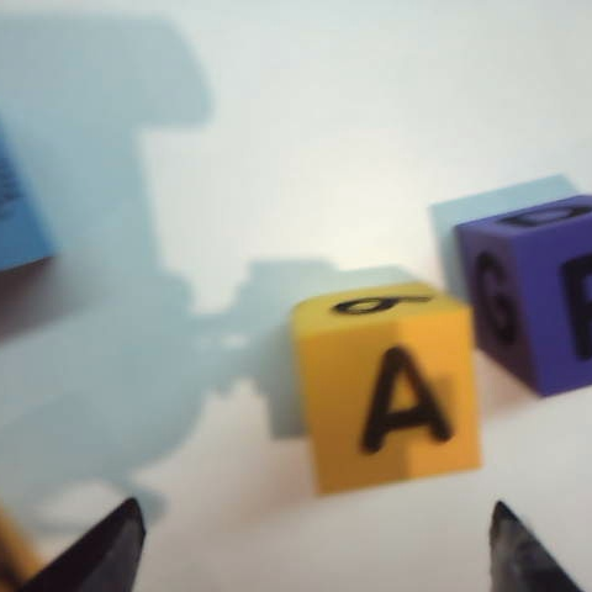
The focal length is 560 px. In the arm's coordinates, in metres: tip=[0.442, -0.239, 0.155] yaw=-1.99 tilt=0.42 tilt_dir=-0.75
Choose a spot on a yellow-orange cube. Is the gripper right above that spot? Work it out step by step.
Yellow-orange cube: at (381, 352)
Going straight down, the gripper lands at: (305, 412)
Gap right in the image ~ 0.020 m
Gap up in the image ~ 0.017 m
Image right, in the arm's axes = (cos(yaw), sin(yaw)) = (cos(-1.99), sin(-1.99)) = (-0.407, -0.913)
Image up, in the arm's axes = (-sin(yaw), cos(yaw)) = (0.913, -0.407)
Move = gap right * image right + gap up * image up = 0.020 * (-0.407, -0.913) + 0.017 * (0.913, -0.407) = (0.007, -0.025) m
Goal = tip + move = (0.442, -0.239) + (0.007, -0.025) = (0.449, -0.264) m
Distance to move = sqrt(0.007**2 + (-0.025)**2) = 0.026 m
Lined up (within 0.02 m)? 0.026 >= 0.02, so no
